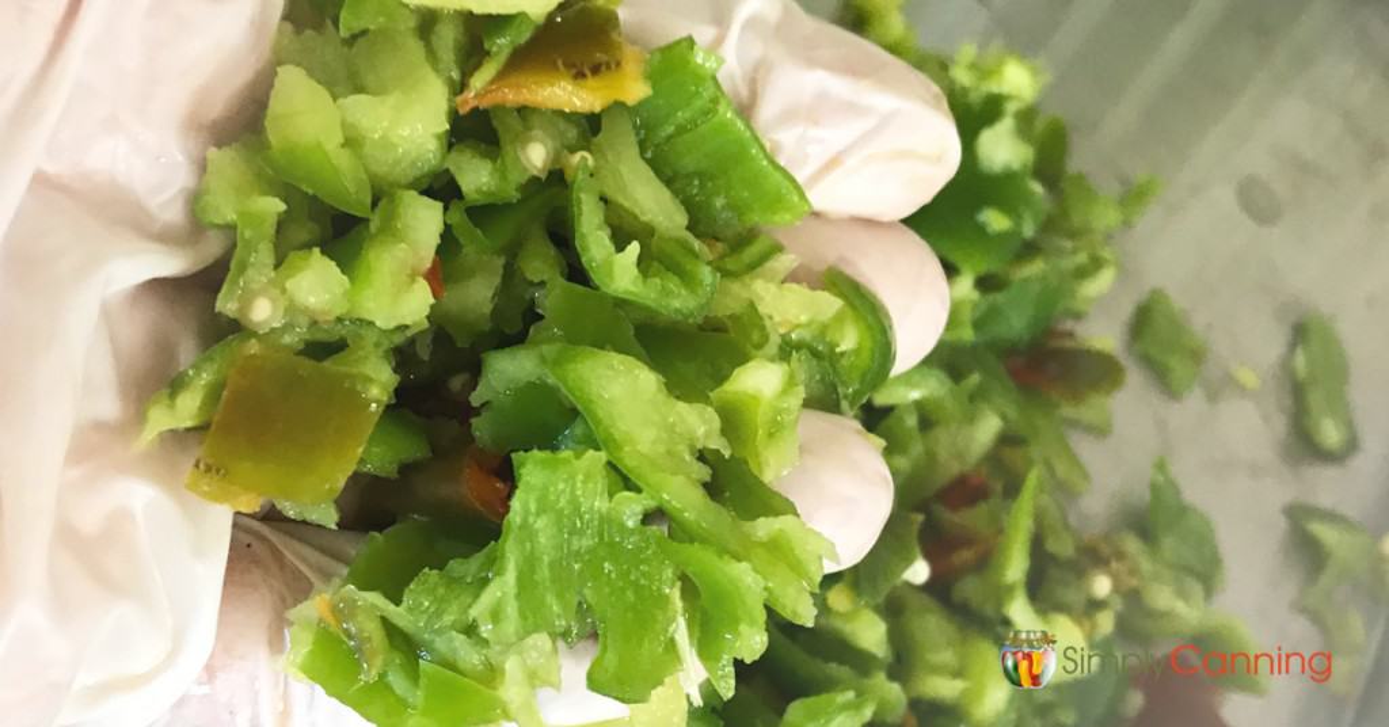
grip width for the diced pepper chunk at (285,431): 0.016 meters
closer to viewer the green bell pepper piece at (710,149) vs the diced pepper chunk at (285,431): the diced pepper chunk
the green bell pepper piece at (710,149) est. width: 0.011 meters
